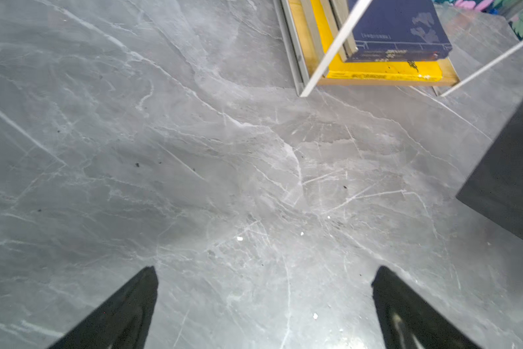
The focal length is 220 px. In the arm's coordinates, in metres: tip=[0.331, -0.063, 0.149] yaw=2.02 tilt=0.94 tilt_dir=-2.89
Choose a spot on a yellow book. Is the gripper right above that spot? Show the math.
Yellow book: at (373, 69)
Spot straight below the gripper: (227, 274)
Gap right in the image: about 0.176 m
Gap up in the image: about 0.229 m
Image right, in the arm's axes = (cos(yaw), sin(yaw)) = (cos(2.02), sin(2.02)) = (-0.434, 0.901)
Image up, in the arm's axes = (-sin(yaw), cos(yaw)) = (-0.901, -0.434)
Move = gap right * image right + gap up * image up = 0.176 * (-0.434, 0.901) + 0.229 * (-0.901, -0.434) = (-0.283, 0.059) m
New position = tip + move = (0.331, -0.063) + (-0.283, 0.059) = (0.048, -0.004) m
Distance to move = sqrt((-0.283)^2 + 0.059^2) = 0.289 m
Lined up (within 0.02 m)? 0.289 >= 0.02, so no
